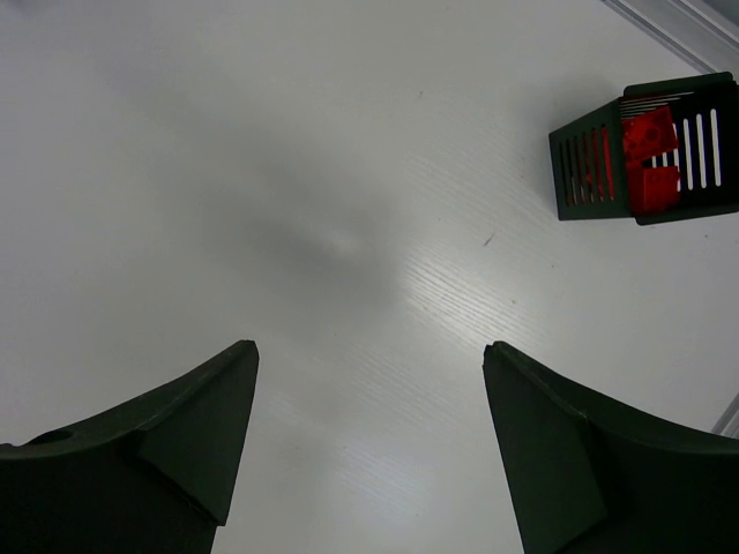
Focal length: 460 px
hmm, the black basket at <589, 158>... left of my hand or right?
right

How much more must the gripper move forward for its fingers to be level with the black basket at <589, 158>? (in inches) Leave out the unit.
7.5

